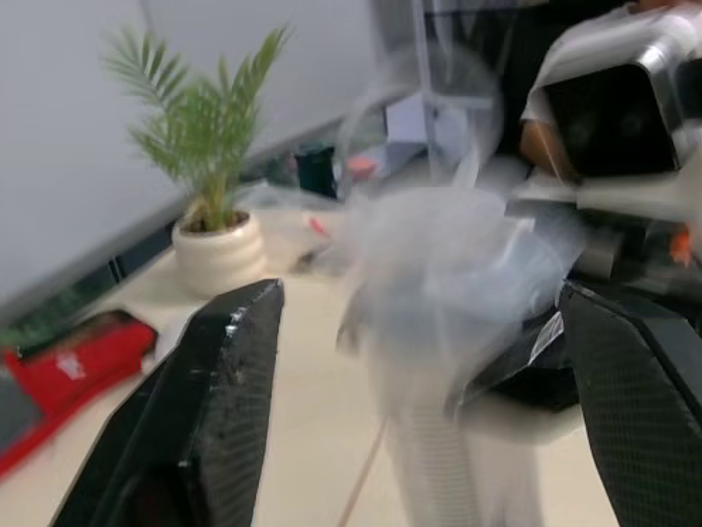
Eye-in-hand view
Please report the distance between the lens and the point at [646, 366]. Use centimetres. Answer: 7.2 cm
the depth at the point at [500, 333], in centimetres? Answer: 11.1 cm
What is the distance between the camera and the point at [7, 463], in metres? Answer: 0.419 m
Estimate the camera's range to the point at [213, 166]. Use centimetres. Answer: 59.1 cm
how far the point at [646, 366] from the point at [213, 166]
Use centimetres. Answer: 56.2 cm
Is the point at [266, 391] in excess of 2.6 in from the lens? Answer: Yes
